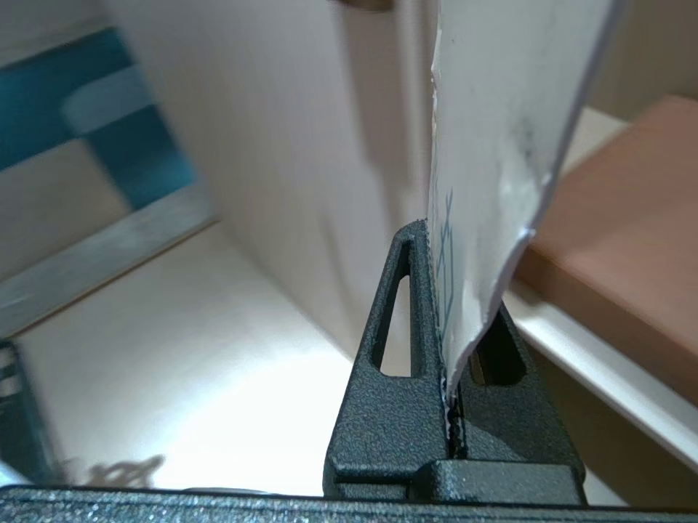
Of the two, pixel 61,258 and pixel 281,300, the farther is pixel 61,258.
Of pixel 44,199 and pixel 255,335, the one in front from the camera's view is pixel 255,335.
Along the camera's viewing axis, pixel 315,346 is 116cm out.
Pixel 80,192 is at a depth of 179cm.
